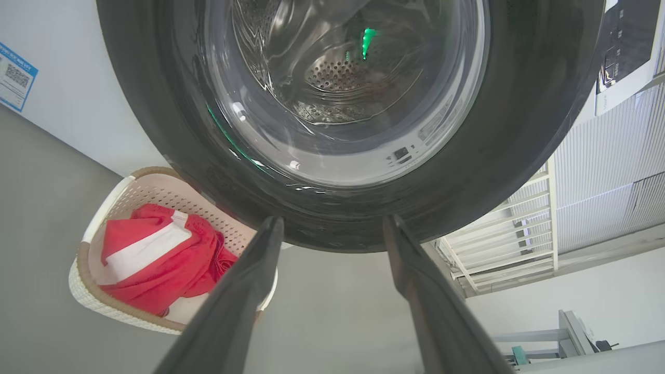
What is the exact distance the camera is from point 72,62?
0.928 feet

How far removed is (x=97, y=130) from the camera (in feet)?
1.13
